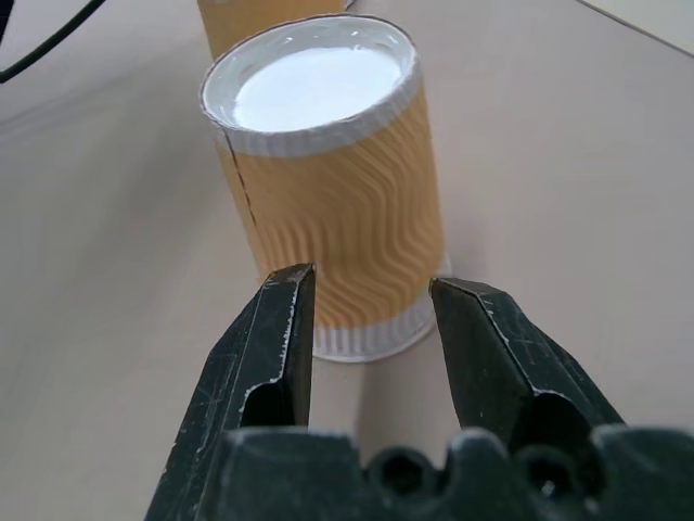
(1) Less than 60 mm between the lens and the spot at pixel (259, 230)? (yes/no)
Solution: No.
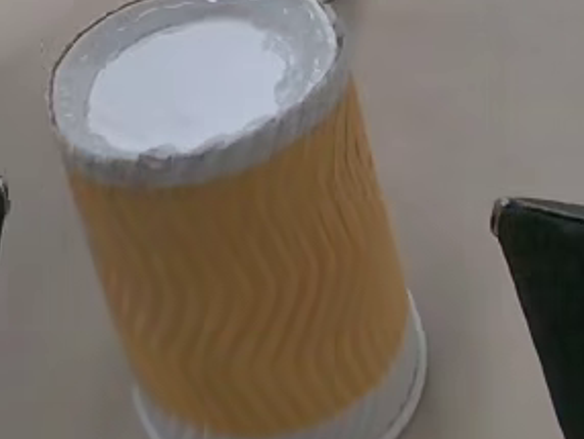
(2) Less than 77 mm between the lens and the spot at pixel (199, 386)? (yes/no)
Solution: No.
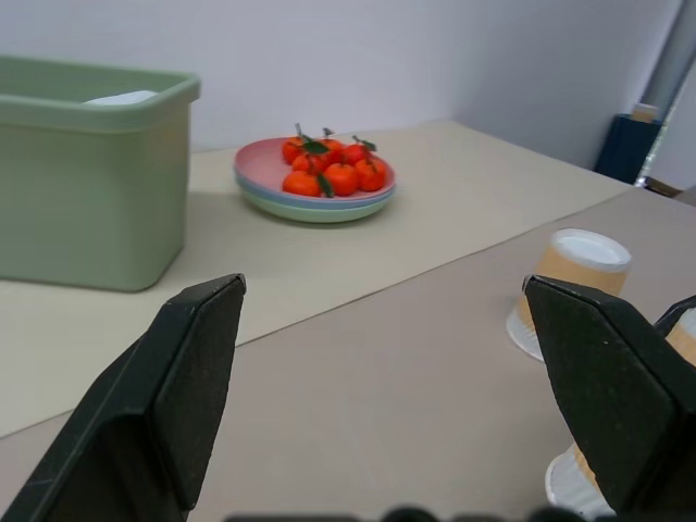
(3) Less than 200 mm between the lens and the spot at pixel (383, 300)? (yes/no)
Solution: No.
